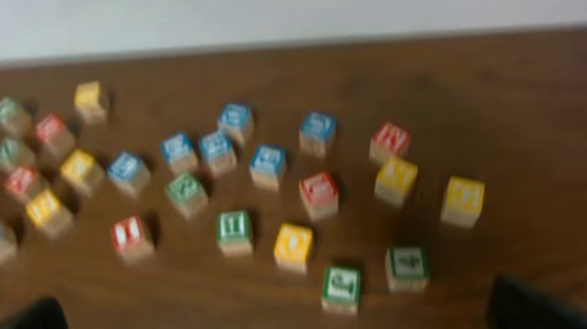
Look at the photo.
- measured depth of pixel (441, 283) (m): 0.381
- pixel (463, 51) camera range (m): 0.536
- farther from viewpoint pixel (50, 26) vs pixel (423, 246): pixel (50, 26)
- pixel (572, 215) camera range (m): 0.408
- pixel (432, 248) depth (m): 0.400
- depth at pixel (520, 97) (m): 0.490
